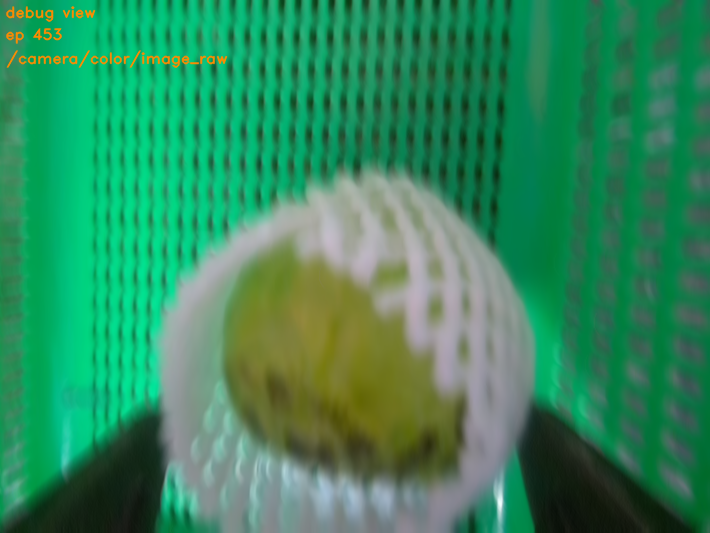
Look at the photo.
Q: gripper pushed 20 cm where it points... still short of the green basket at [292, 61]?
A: no
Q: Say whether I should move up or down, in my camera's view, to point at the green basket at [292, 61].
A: up
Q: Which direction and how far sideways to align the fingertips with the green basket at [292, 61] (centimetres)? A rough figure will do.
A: 2 to the left
